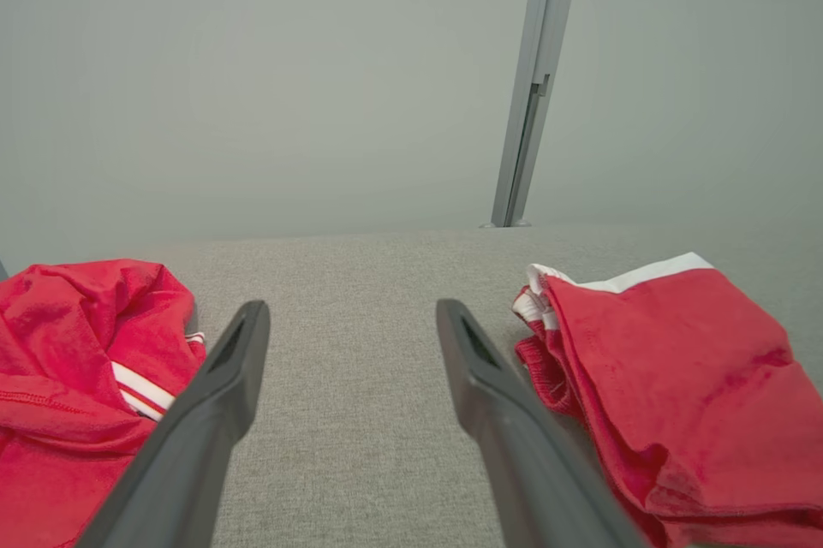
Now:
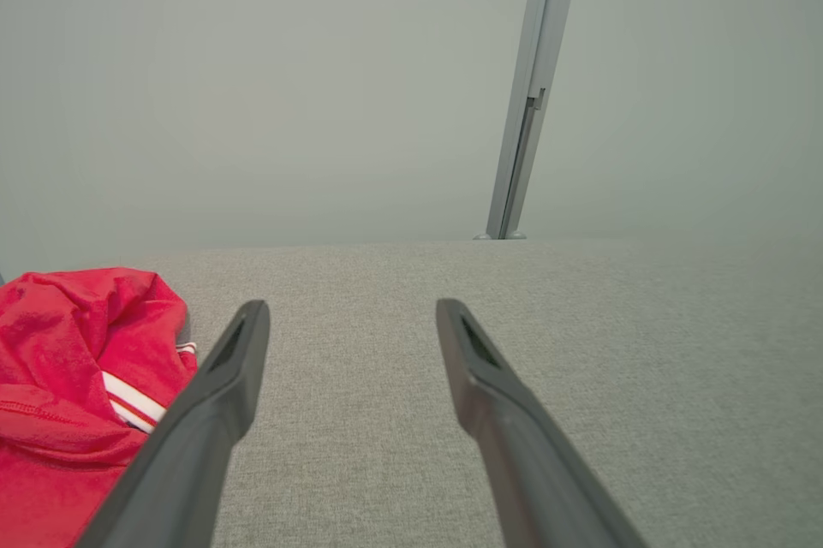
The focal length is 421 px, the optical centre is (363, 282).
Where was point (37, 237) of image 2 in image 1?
[41, 233]
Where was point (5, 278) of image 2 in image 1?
[10, 273]
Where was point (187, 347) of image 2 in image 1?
[195, 337]
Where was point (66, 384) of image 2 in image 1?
[76, 375]
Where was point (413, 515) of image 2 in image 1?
[427, 500]
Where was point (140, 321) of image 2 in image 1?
[148, 311]
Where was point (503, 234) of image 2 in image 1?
[509, 221]
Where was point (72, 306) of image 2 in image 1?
[80, 296]
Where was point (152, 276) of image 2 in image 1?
[159, 268]
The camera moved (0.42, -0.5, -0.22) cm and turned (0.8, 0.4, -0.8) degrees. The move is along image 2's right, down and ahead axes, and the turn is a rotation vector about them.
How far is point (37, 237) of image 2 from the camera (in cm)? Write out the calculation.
Same point in image 1: (41, 233)
Lens distortion: too large to triangulate
Estimated depth ≈ 77.0 cm
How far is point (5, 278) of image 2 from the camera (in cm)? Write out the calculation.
Same point in image 1: (10, 273)
Lens distortion: too large to triangulate
Estimated depth ≈ 80.2 cm
